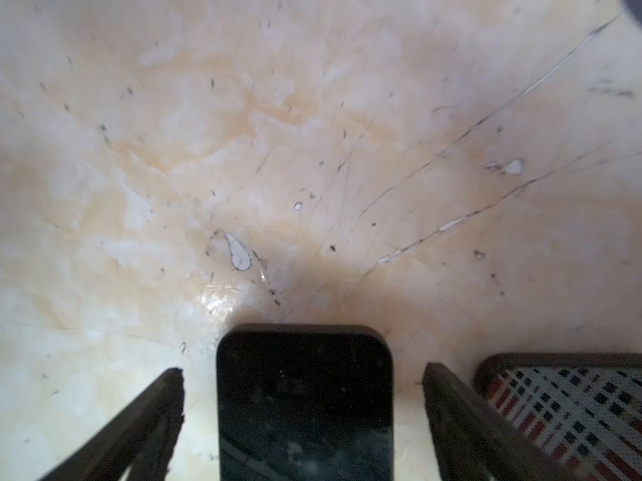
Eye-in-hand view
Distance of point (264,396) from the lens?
0.109 metres
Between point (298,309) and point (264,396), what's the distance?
0.035 metres
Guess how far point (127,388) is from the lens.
0.120 metres
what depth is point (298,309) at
0.118 metres
